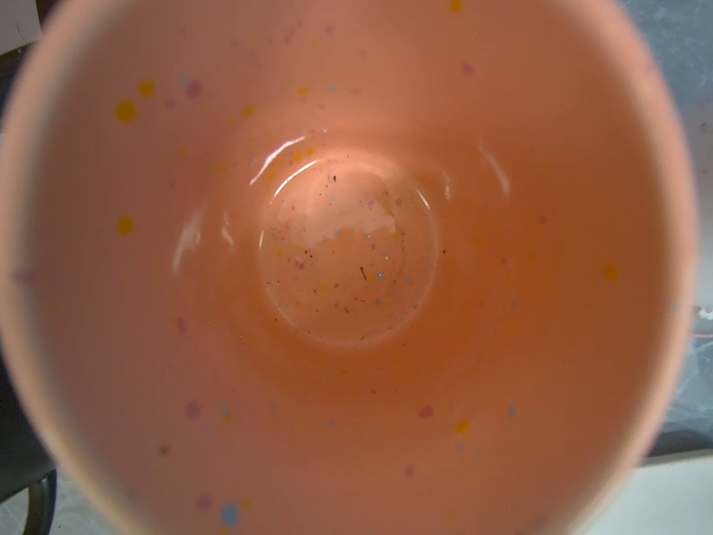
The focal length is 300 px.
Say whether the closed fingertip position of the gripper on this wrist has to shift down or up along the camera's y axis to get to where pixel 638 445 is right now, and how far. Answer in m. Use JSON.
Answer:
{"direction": "up", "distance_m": 0.026}

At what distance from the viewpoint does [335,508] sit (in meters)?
0.062

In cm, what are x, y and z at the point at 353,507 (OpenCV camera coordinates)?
(-0.1, 4.6, 6.2)

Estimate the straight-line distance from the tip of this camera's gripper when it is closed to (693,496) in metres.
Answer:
0.219

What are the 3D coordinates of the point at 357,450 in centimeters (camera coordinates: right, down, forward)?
(0.0, 4.4, 7.8)

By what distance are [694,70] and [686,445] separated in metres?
0.210

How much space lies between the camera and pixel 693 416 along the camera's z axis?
177 millimetres

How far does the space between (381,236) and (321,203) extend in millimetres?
27

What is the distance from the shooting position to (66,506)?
219 millimetres

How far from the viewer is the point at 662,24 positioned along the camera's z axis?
0.187 metres

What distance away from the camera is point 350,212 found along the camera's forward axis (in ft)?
0.394

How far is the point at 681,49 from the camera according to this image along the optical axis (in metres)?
0.185

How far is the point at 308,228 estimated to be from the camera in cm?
12.1

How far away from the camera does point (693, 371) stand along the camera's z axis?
7.01 inches

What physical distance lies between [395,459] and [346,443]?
1.6 cm

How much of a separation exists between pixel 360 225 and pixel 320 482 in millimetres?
81

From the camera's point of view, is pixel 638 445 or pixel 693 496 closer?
pixel 638 445

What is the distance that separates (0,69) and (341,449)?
1.028 ft

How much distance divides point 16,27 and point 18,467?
0.830 ft

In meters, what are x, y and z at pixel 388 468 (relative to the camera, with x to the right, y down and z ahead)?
(0.007, 0.043, 0.069)

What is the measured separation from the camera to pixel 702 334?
0.584ft
